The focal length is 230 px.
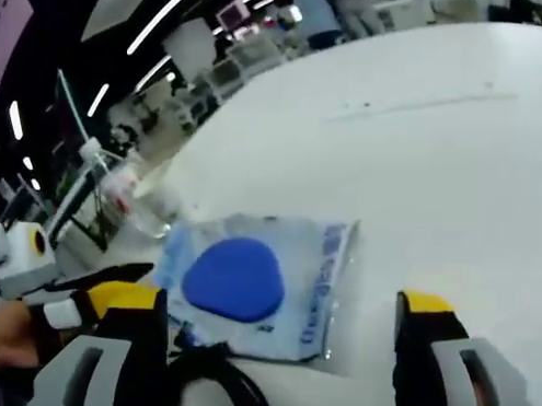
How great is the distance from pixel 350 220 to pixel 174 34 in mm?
5719

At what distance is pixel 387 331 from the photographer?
11.1 cm

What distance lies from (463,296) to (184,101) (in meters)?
3.64

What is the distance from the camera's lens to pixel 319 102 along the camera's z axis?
380 mm

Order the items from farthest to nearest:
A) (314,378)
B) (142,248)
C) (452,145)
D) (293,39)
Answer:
(293,39) > (142,248) > (452,145) > (314,378)

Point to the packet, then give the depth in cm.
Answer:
[256,286], 16.9 cm

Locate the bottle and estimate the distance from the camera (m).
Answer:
(141, 198), 0.243 m

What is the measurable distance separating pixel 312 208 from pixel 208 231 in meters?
0.12

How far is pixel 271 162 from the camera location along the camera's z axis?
31.2 cm

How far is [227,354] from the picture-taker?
14.2cm

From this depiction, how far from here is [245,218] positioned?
0.23 m

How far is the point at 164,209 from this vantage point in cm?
25.7

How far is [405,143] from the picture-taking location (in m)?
0.21

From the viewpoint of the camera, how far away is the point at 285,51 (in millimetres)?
1981

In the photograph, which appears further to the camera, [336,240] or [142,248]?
[142,248]

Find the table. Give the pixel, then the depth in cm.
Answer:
(464,142), 16.3 cm

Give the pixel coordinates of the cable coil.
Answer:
[212, 401]

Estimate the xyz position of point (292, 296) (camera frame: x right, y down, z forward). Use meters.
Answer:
(0.015, 0.065, 0.153)

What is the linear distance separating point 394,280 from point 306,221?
86 mm

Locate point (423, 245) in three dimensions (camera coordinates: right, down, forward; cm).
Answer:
(10.5, 3.1, 13.4)

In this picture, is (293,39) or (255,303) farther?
(293,39)
